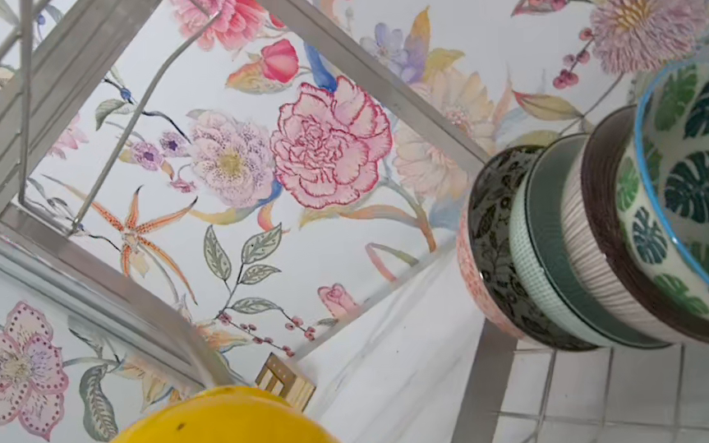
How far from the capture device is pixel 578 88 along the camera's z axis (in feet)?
1.712

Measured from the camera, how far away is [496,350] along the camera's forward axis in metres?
0.362

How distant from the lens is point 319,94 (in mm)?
569

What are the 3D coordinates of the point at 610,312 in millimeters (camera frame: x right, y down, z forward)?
(123, 42, 274)

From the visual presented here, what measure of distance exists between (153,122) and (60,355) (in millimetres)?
370

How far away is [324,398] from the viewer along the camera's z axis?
632 millimetres

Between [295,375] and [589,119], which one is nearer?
[589,119]

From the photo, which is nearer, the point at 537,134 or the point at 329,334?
the point at 537,134

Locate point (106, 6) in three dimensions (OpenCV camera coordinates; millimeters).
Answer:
(-125, -100, 271)

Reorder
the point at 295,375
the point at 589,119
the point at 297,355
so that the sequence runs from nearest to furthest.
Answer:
the point at 589,119
the point at 295,375
the point at 297,355

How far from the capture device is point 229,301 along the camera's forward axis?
778 mm

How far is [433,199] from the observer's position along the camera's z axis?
2.031 feet

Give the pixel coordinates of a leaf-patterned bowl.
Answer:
(677,198)

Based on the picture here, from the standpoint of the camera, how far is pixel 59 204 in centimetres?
70.6

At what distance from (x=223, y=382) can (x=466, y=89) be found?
14.92 inches

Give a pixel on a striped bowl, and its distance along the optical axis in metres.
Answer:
(596, 223), 0.251 metres

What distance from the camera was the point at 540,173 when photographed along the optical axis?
0.295 meters

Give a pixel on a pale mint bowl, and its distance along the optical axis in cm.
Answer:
[541, 241], 27.9 cm

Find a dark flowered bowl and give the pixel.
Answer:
(494,241)

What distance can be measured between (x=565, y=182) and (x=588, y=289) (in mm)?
53

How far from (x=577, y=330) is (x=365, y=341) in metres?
0.369
